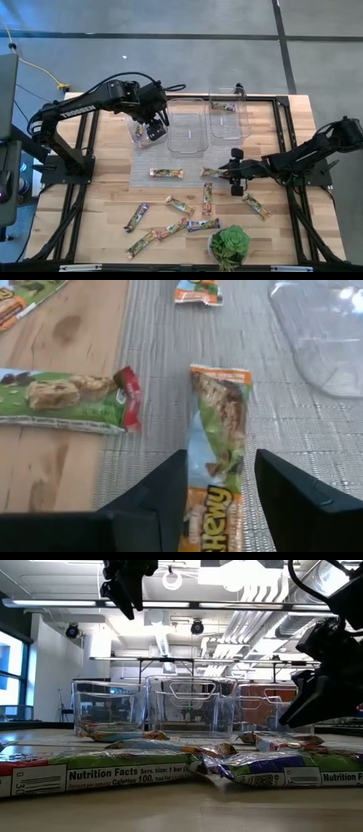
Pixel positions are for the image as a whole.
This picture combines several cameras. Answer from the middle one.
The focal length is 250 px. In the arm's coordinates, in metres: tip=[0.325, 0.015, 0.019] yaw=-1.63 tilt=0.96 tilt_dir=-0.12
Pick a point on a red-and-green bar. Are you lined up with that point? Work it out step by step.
Red-and-green bar: at (42, 397)
Spot straight below the gripper: (217, 471)
Offset right in the image ~ -0.094 m
Offset up in the image ~ 0.037 m
Image right, in the arm's axes = (cos(yaw), sin(yaw)) = (cos(-1.63), sin(-1.63)) = (-0.059, -0.998)
Image up, in the arm's axes = (-sin(yaw), cos(yaw)) = (0.998, -0.059)
Move = offset right * image right + offset up * image up = -0.094 * (-0.059, -0.998) + 0.037 * (0.998, -0.059) = (0.042, 0.092) m
Goal = tip + move = (0.325, 0.015) + (0.042, 0.092) = (0.367, 0.107) m
Length of the move = sqrt(0.042**2 + 0.092**2) = 0.101 m
Lined up (within 0.02 m)? 0.101 >= 0.02, so no
